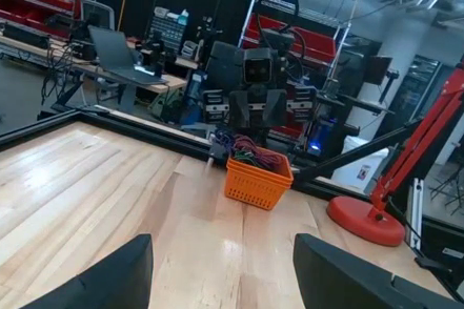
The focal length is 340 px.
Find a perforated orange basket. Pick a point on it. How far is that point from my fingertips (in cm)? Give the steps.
Where the fingertips would meet: pixel (226, 251), depth: about 11.0 cm
Perforated orange basket: pixel (257, 185), depth: about 58.0 cm
Forward = object depth - fingertip depth = 58.0 - 11.0 = 47.0 cm
Right of the fingertips: about 9.5 cm
Down from the fingertips: about -3.1 cm
Distance = sqrt(forward^2 + right^2 + down^2) = sqrt(47.0^2 + 9.5^2 + (-3.1)^2) = 48.1 cm
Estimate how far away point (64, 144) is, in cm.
61.5
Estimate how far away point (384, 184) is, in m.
0.62
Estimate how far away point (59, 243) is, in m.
0.36
